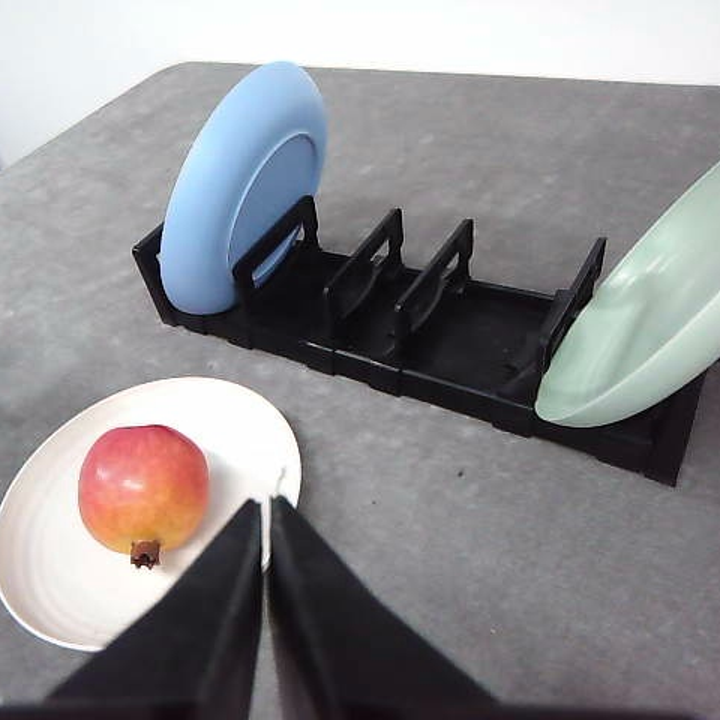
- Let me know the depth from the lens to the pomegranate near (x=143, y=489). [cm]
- Around 37.7 centimetres
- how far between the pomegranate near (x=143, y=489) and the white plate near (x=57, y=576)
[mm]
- Around 91 millimetres
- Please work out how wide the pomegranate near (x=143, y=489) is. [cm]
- Around 7.9 centimetres
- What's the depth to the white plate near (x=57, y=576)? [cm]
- Around 41.4 centimetres
